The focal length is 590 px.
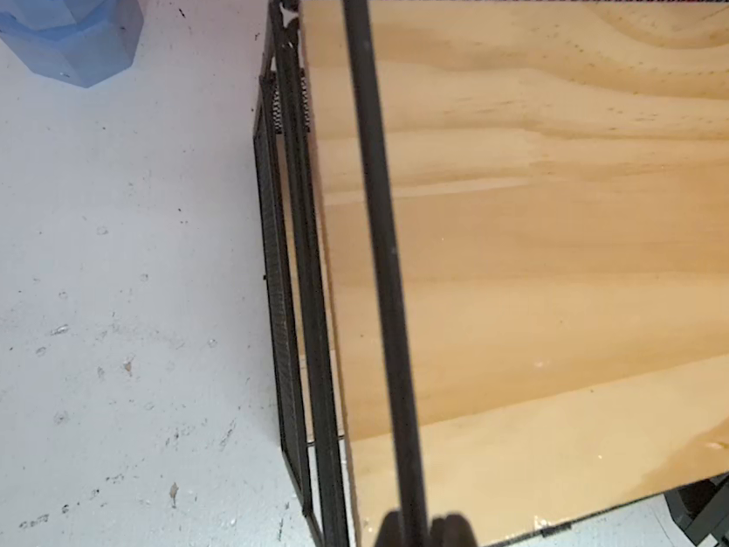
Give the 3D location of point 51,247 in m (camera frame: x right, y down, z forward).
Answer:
(-0.149, -0.014, 0.299)

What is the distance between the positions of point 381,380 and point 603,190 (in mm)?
89

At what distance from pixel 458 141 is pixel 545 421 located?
0.264 ft

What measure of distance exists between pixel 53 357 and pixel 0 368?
22mm

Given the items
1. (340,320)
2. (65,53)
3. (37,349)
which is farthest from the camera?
(37,349)

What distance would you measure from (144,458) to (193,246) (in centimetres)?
9.9

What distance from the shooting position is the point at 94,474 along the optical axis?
30.3cm

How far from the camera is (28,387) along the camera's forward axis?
29.7 centimetres

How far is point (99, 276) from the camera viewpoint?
0.30 meters

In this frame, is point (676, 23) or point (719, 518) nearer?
point (676, 23)

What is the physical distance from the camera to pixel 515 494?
16.9cm

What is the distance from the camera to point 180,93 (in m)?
0.31

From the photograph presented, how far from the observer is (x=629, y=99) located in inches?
7.03

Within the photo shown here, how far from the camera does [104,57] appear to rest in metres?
0.28

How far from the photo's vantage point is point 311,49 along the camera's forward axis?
0.507 feet

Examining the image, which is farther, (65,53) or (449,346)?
(65,53)

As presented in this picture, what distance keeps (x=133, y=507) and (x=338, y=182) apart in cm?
22.2

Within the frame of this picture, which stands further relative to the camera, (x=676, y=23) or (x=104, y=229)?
(x=104, y=229)

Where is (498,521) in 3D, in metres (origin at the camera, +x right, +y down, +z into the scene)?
(0.039, 0.064, 0.168)

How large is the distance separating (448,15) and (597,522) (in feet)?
1.01

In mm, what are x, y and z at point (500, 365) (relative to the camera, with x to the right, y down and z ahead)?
(40, 24, 169)

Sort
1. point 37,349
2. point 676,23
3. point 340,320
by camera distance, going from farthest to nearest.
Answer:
point 37,349 > point 676,23 > point 340,320

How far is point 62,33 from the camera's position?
244 mm
